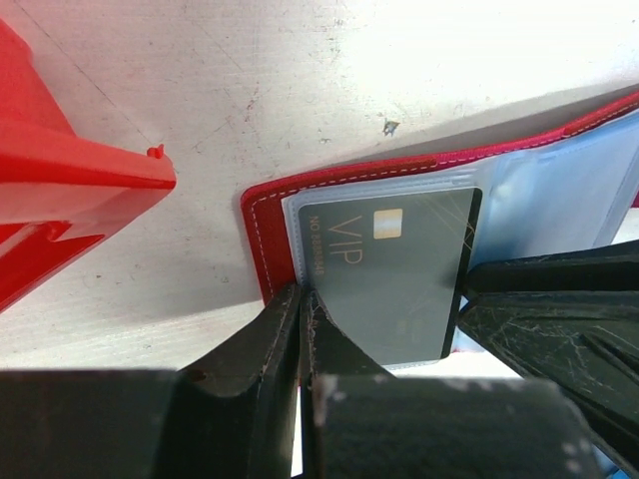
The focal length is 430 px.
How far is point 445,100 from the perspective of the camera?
0.13 metres

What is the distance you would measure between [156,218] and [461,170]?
0.09 m

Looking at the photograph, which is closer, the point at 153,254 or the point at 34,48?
the point at 34,48

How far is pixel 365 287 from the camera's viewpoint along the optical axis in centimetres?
15.1

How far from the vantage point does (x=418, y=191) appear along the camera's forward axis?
5.32 inches

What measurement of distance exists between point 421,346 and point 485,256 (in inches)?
1.78

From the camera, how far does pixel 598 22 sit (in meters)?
0.13

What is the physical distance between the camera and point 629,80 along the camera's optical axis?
0.15m

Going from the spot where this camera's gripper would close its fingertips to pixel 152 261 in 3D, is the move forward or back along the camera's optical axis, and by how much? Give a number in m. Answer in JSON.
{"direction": "back", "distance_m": 0.025}

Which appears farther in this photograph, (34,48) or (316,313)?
(316,313)

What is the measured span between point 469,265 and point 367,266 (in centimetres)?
4.1

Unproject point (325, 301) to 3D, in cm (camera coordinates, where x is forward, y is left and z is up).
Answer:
(15.2, -0.2, -2.2)

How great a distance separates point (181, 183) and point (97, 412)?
0.09 metres

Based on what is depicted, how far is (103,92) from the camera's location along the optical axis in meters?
0.09

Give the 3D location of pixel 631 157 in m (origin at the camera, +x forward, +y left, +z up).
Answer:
(0.159, -0.115, 0.030)

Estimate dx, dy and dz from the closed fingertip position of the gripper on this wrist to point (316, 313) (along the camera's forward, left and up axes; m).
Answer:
(-0.037, -0.006, -0.001)

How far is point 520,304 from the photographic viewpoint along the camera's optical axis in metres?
0.13

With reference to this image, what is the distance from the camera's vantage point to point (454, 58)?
120mm

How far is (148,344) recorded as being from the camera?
5.69 inches

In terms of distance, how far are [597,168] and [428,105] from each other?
0.249ft

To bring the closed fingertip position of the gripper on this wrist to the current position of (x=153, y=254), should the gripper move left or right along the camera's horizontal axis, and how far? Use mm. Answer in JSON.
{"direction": "left", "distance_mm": 41}

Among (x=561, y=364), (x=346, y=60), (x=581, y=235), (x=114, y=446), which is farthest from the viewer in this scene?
(x=581, y=235)

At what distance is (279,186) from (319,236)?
0.02m

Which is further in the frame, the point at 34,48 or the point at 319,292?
the point at 319,292

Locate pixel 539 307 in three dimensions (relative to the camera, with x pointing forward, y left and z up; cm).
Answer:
(12.7, -6.5, -2.0)

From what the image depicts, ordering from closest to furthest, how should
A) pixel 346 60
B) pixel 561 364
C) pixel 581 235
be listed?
pixel 346 60 → pixel 561 364 → pixel 581 235

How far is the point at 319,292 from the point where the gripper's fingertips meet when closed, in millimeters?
7
